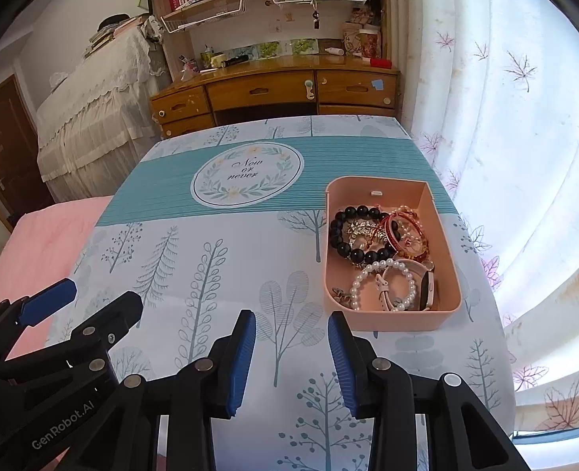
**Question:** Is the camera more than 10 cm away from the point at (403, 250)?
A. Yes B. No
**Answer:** A

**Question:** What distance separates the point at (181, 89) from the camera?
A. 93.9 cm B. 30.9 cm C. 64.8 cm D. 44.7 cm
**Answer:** A

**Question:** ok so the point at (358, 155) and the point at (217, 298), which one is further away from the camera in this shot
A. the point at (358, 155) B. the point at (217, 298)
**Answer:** A

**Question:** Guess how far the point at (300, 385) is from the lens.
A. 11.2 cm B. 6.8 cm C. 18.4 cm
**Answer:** C

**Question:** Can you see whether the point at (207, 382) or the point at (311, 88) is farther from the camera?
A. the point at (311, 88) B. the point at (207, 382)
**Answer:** A

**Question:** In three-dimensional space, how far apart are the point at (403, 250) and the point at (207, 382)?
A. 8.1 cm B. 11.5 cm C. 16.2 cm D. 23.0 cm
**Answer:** D

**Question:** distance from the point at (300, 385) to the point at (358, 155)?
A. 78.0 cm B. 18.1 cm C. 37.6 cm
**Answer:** C

